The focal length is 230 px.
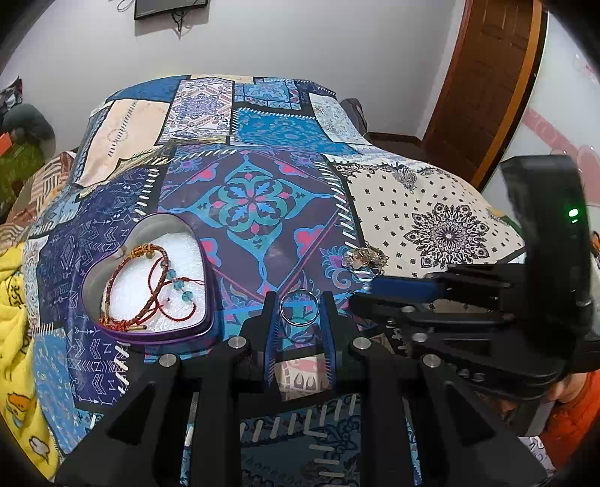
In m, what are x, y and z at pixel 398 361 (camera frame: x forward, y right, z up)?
(0.070, 0.035, -0.043)

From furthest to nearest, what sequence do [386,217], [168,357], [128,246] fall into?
[386,217] → [128,246] → [168,357]

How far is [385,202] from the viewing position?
0.26 metres

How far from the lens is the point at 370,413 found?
4.8 centimetres

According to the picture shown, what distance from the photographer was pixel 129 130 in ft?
1.22

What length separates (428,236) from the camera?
23.5 centimetres

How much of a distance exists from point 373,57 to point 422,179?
153.4cm

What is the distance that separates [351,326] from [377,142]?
6.519 ft

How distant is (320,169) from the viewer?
26.4 centimetres

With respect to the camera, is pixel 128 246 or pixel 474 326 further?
pixel 128 246

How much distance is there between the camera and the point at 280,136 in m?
0.47

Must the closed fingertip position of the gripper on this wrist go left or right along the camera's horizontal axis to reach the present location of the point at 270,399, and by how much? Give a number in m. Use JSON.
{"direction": "left", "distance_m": 0.018}

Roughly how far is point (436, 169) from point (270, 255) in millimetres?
319

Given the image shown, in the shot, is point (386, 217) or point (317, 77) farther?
point (317, 77)

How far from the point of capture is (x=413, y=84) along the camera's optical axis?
1.43 meters

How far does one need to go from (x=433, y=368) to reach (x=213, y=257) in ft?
0.54

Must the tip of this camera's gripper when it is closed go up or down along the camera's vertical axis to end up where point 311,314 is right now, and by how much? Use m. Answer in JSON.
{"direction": "down", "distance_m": 0.019}

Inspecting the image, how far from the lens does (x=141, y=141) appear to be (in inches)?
14.82

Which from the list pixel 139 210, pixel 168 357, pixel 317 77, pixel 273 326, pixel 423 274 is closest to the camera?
pixel 168 357

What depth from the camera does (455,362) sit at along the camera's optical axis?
69 mm

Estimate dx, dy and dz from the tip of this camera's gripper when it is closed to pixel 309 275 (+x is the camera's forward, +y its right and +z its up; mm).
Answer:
(55, 7, 7)

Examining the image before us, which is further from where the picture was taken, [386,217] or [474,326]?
[386,217]

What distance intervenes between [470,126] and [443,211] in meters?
1.78

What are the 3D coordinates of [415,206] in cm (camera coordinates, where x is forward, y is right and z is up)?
(27.2, 14.9, 4.6)

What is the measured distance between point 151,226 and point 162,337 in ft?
0.28

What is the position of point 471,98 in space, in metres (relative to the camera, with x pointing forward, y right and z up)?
(1.173, 1.340, 1.130)

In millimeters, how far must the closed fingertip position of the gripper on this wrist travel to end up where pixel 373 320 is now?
47
